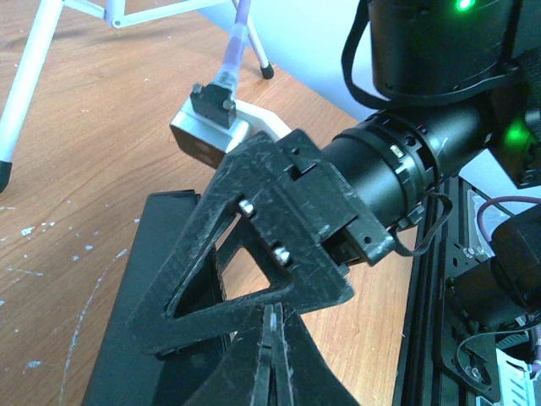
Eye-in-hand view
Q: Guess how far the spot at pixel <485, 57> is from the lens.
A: 13.5 cm
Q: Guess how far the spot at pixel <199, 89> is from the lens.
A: 17.2 cm
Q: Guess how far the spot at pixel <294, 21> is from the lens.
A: 58.2 cm
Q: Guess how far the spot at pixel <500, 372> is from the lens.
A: 34.4 cm
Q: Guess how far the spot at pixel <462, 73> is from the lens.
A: 13.7 cm
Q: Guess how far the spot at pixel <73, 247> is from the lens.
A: 25.0 cm
